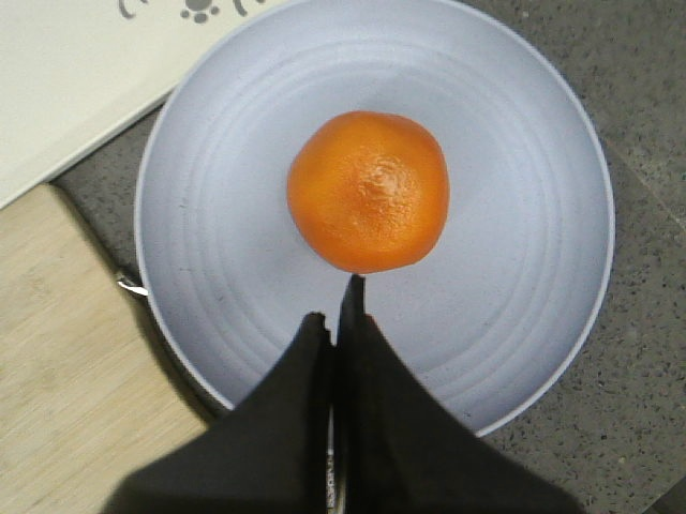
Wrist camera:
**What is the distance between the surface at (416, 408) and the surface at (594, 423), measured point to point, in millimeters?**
225mm

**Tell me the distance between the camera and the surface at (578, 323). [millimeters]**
242mm

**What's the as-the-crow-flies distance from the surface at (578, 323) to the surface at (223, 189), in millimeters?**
185mm

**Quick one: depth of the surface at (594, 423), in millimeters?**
262mm

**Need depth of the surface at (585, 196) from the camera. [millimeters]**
255mm

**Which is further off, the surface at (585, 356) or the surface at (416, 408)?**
the surface at (585, 356)

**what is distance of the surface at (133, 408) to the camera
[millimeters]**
251mm

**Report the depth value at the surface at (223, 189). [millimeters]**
274mm

